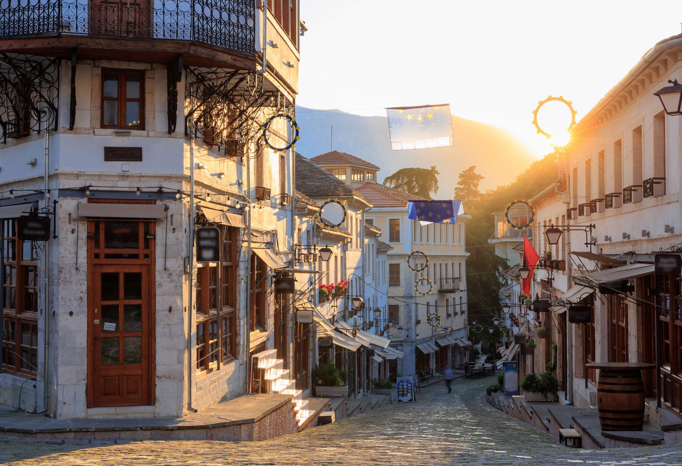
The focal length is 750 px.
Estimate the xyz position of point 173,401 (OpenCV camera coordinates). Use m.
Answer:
(-2.73, 2.75, 12.20)

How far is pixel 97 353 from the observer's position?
12.0 meters

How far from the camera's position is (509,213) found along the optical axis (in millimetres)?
58062

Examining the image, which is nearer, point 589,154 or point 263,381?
point 263,381

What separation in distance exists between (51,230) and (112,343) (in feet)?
6.78

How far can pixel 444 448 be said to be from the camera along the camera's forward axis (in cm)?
1122

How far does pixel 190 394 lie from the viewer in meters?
12.5

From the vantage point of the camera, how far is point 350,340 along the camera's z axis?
2489 cm

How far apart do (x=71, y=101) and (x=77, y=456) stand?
5507 millimetres

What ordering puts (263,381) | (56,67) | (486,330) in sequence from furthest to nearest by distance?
(486,330), (263,381), (56,67)

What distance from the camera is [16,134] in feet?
41.7

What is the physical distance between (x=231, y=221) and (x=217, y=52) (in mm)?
3743

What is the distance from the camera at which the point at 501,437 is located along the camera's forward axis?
14.5 metres

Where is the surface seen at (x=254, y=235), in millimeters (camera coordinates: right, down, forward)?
(-1975, 48, 16969)

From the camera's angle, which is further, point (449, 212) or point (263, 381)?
point (449, 212)

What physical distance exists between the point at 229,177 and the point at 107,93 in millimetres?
3439

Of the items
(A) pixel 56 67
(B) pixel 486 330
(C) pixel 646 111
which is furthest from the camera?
(B) pixel 486 330

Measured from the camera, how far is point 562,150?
23594mm

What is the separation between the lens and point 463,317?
203 ft

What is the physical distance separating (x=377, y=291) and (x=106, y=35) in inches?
1367

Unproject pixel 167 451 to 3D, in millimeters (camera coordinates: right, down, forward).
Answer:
(-2275, 2861, 9797)

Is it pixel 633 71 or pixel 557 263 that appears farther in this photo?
pixel 557 263

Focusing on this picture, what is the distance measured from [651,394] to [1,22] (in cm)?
1338
